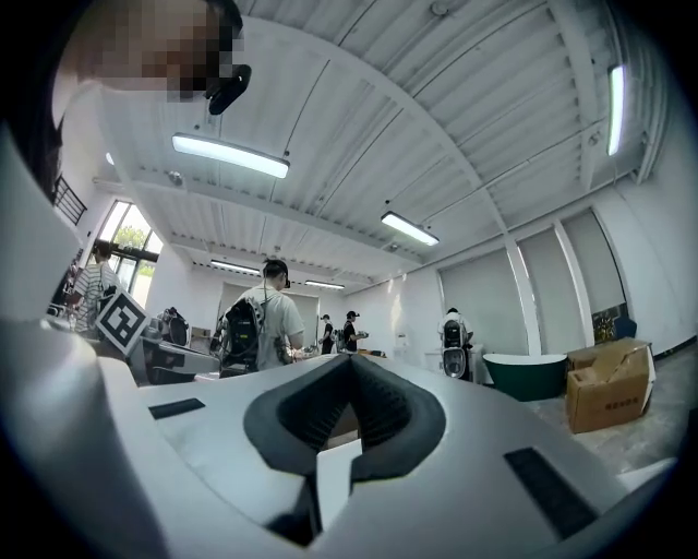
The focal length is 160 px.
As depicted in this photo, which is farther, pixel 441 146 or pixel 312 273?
pixel 312 273

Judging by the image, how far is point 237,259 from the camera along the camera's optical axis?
3355mm

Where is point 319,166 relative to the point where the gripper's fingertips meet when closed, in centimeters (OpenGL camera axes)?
(-34.2, 125.7, -155.1)

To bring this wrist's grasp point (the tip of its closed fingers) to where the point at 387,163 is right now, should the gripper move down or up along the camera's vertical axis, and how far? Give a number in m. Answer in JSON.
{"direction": "up", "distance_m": 1.274}

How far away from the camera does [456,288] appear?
10.412ft

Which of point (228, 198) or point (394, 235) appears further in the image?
point (394, 235)

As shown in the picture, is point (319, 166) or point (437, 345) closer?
point (319, 166)

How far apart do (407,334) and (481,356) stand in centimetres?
178.0

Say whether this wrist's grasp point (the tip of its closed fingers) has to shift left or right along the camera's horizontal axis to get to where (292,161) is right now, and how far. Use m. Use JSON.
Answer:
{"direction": "left", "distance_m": 0.623}

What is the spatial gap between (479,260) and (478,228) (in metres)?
0.677

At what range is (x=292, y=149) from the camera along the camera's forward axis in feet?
4.680

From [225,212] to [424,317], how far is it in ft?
14.621

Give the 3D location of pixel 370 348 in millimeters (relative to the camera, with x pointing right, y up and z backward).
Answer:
(616, -2301, -4767)

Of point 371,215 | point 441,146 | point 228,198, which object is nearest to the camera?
point 441,146

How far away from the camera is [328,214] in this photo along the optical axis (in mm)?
2451

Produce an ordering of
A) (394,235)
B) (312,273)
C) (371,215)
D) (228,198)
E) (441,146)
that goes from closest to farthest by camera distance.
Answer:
(441,146) < (228,198) < (371,215) < (394,235) < (312,273)

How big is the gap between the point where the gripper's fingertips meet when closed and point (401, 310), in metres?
4.347

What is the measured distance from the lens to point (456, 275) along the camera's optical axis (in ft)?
10.629

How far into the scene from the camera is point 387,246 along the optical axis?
2869 mm

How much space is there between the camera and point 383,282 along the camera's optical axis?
495.8 cm

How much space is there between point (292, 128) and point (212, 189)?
1.390 metres

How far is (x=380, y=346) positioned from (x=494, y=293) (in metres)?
3.185

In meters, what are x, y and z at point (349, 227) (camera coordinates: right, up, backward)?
(-0.009, 0.782, -2.758)

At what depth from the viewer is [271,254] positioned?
12.143 ft

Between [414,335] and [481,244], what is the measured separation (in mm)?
2471

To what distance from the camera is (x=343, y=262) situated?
4.093 meters

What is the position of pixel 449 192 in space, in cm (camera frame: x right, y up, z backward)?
(135.7, 109.9, -192.1)
